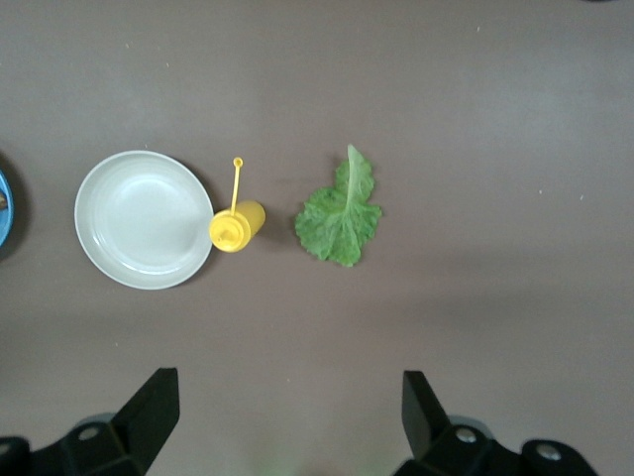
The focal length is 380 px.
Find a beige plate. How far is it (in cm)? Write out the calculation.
Position in the image: (139, 217)
Edges: (139, 289), (147, 150)
Span in the image = sqrt((147 - 139)**2 + (289 - 150)**2) = 139 px
Actual span ~ 20.2 cm
Depth = focal length * actual span / span in the image = 380 * 20.2 / 139 = 55.2 cm
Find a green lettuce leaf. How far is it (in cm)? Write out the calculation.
Position in the image: (340, 213)
Edges: (313, 255), (373, 177)
Span in the image = sqrt((373 - 313)**2 + (255 - 177)**2) = 98 px
Actual span ~ 14.2 cm
Depth = focal length * actual span / span in the image = 380 * 14.2 / 98 = 55.1 cm
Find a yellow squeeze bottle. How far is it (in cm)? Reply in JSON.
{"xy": [236, 226], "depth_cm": 41.7}
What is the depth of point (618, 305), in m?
0.605
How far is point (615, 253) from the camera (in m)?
0.588
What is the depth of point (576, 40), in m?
0.528
